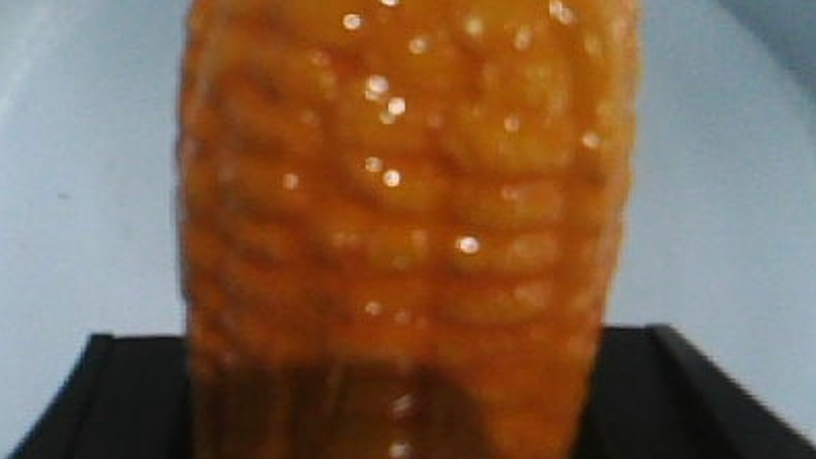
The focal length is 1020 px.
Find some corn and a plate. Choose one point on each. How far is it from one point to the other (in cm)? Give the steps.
Corn: at (410, 58), depth ≈ 7.5 cm
Plate: at (7, 207), depth ≈ 18.0 cm
Difference in the image plane ≈ 6.9 cm
Depth difference = 18.0 - 7.5 = 10.5 cm
Distance = √(difference in the image plane² + depth difference²) = √(6.9² + 10.5²) = 12.6 cm
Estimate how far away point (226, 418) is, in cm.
8.5
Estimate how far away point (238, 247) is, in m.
0.082
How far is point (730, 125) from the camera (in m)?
0.168
